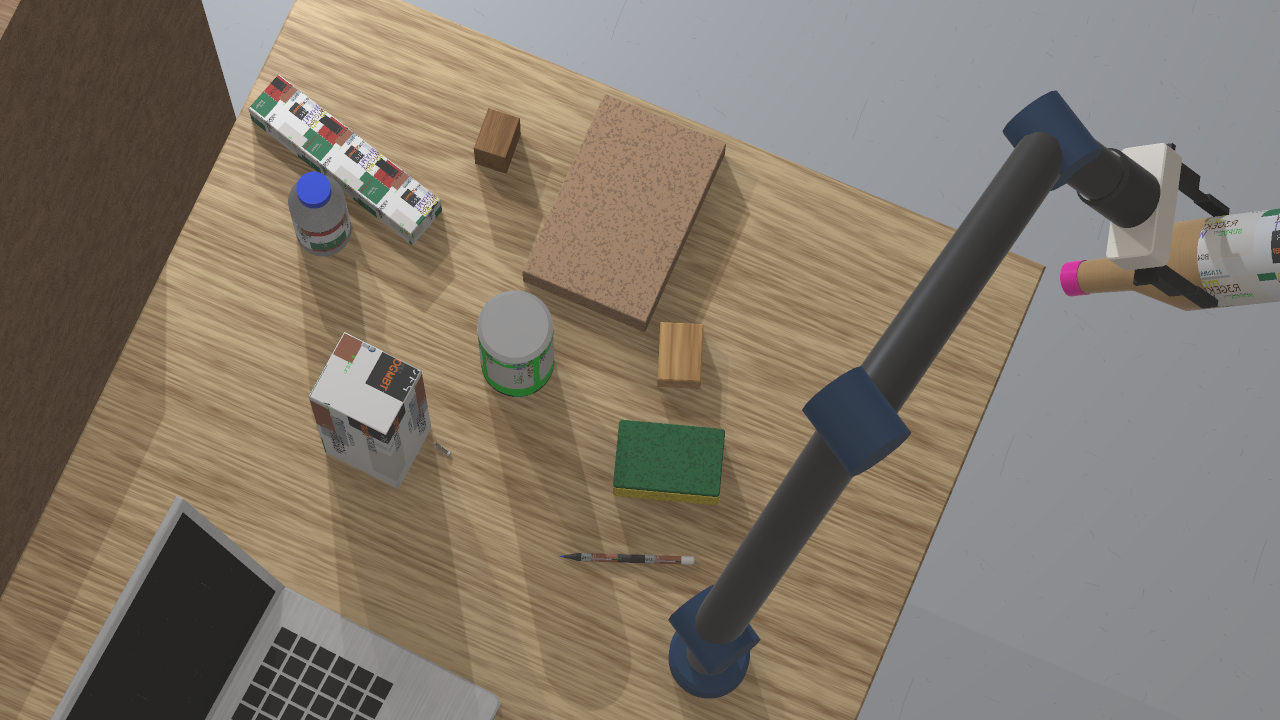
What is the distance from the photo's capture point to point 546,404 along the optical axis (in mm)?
3036

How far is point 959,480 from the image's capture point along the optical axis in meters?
3.859

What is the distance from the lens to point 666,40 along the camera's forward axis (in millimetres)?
3997

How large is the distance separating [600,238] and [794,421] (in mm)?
240

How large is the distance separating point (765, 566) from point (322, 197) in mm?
581

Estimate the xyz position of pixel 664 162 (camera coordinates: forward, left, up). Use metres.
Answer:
(3.065, -0.022, 0.179)

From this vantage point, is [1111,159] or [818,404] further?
[1111,159]

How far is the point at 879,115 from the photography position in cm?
397.6

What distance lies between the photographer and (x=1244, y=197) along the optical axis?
12.980 ft

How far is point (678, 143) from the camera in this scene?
3070 mm

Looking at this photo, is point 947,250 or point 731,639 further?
point 731,639

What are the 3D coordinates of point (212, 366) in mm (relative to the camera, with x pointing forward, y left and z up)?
(3040, 385, -6)

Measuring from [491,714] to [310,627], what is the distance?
0.177 meters

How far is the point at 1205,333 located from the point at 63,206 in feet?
4.544

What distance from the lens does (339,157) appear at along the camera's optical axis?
3059 mm

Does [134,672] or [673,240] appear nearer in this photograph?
[134,672]

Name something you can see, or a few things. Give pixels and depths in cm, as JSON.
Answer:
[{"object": "box", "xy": [371, 410], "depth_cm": 283.0}, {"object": "sponge", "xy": [668, 462], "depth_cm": 298.3}]

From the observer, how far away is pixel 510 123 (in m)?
3.060
